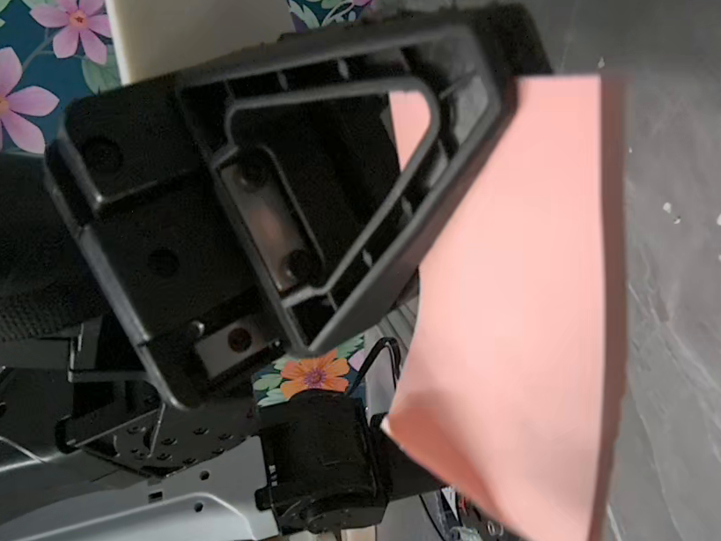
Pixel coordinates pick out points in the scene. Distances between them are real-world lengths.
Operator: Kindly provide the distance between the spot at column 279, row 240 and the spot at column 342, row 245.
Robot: 1.4 centimetres.
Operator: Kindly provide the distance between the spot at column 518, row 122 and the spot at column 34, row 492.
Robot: 28.8 centimetres.
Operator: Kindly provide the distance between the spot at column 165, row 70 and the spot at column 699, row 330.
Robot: 19.1 centimetres.
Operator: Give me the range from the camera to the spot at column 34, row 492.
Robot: 28.7 centimetres.
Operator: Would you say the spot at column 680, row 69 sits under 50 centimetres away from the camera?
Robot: Yep.
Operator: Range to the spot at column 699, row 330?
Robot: 20.4 centimetres.
